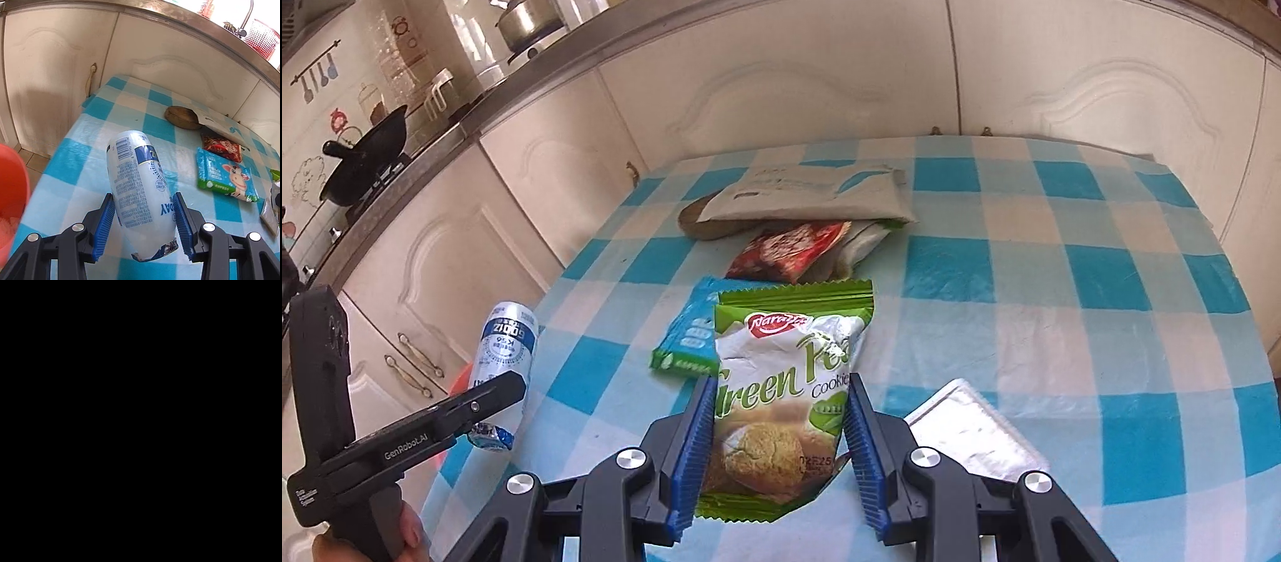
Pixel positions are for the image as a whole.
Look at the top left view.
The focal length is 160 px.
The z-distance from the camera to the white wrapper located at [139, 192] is 99 mm.
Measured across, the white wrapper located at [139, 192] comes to 39 mm.
